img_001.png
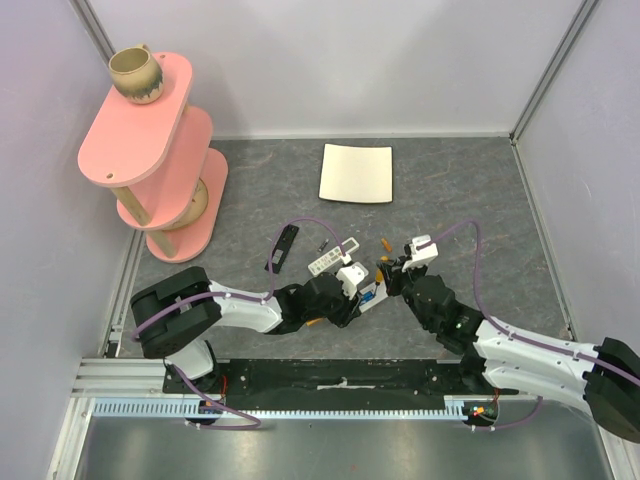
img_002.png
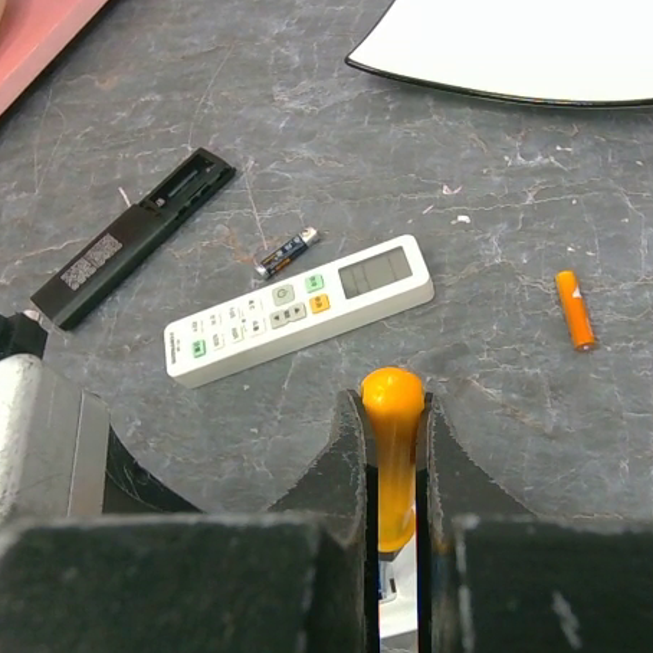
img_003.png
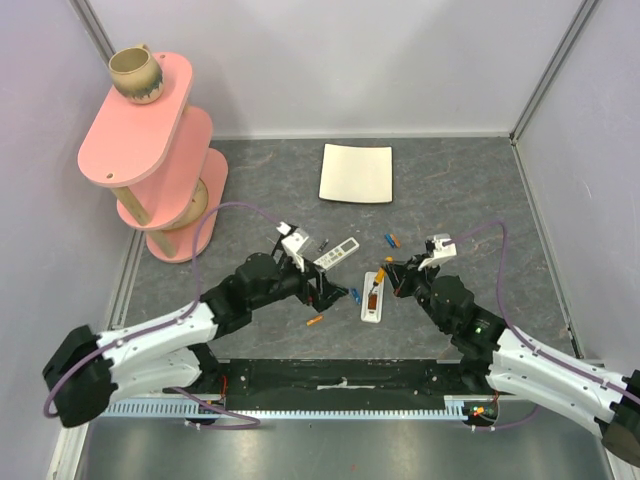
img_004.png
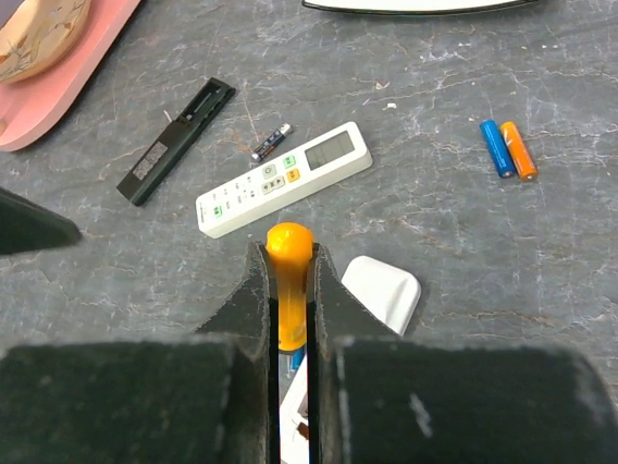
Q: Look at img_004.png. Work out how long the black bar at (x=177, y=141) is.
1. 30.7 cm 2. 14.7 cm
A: 2. 14.7 cm
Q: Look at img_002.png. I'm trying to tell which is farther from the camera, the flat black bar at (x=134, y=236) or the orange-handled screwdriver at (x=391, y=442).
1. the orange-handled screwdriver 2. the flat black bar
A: 2. the flat black bar
